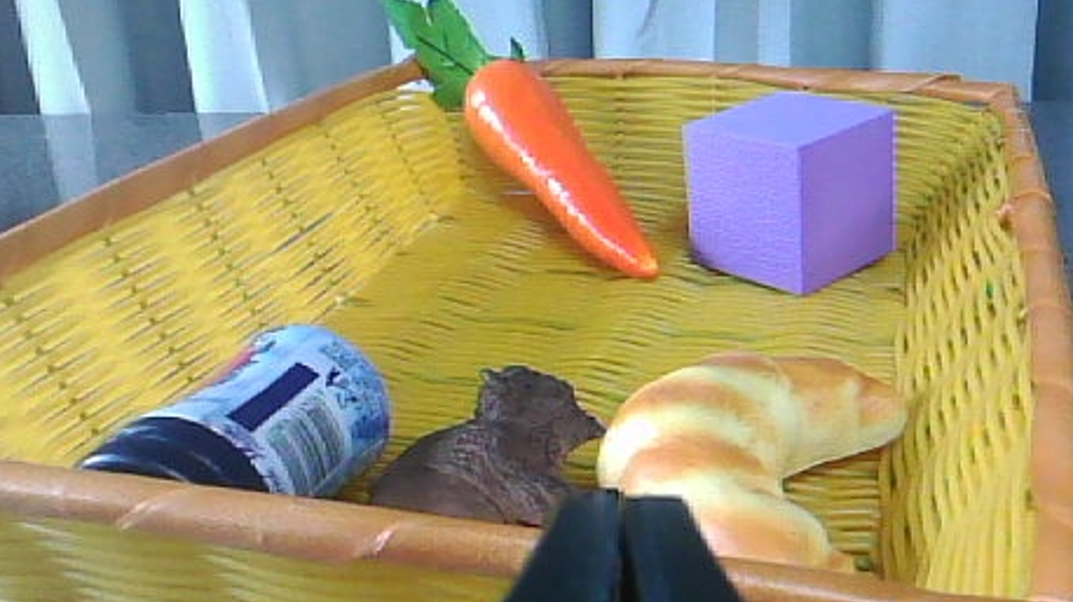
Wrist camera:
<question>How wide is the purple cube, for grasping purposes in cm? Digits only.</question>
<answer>8</answer>
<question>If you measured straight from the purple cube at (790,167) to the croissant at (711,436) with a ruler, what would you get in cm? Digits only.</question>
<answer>16</answer>
